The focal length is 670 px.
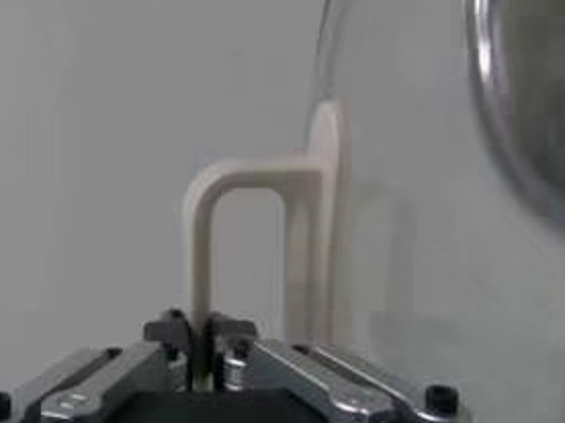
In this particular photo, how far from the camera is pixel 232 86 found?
0.543 metres

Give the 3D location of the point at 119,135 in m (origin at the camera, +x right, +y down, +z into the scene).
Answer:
(-0.135, -0.062, 0.539)

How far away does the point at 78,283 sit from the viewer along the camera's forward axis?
557 mm

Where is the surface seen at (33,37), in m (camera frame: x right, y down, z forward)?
(-0.203, -0.142, 0.518)

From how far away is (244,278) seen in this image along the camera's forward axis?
1.880ft

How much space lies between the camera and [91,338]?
56.8 centimetres

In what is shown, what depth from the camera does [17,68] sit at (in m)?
0.521

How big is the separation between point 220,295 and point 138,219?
0.095m

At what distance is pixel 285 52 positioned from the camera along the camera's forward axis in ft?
1.783

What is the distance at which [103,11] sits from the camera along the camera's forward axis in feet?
1.706

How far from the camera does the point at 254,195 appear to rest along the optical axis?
0.562 m

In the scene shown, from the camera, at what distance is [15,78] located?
0.522m

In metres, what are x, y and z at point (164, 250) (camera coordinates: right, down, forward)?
(-0.100, 0.032, 0.561)
